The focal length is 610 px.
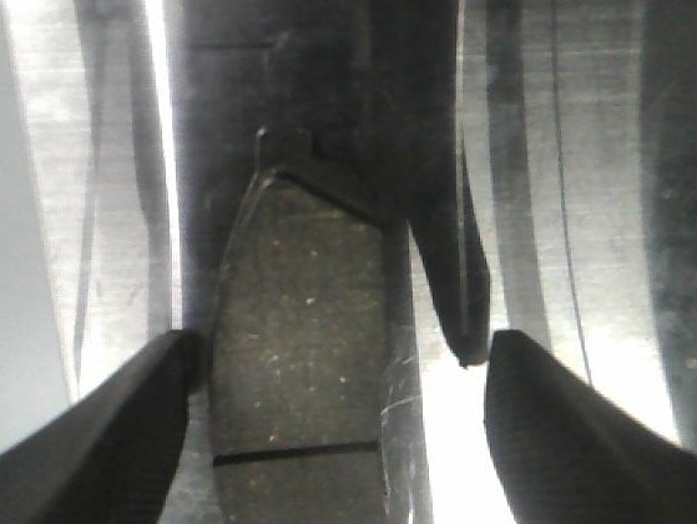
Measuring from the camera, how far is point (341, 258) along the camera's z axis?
106 mm

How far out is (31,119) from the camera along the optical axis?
122 mm

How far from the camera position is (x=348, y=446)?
114 mm

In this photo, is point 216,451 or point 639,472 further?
point 216,451

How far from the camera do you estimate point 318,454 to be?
0.371 feet

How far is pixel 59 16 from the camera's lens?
11.0cm

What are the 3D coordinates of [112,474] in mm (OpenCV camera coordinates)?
(-30, 27, 80)

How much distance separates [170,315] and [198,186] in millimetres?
28

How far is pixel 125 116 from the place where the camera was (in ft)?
0.384

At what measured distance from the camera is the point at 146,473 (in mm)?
93

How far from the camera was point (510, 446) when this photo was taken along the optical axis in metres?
0.104

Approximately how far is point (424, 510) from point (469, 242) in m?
0.063

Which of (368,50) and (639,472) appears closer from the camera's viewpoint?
(639,472)

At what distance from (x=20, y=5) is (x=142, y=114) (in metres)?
0.028

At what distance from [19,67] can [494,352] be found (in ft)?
0.349

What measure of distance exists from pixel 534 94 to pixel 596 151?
18mm

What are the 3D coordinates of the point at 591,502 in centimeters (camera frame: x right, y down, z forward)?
(2.9, 2.8, 7.6)

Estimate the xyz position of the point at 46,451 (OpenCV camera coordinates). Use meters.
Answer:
(-0.037, 0.023, 0.079)

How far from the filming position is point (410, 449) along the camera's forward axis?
0.141 m

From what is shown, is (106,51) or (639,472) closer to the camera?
(639,472)

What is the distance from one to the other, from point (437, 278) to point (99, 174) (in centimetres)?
7.2
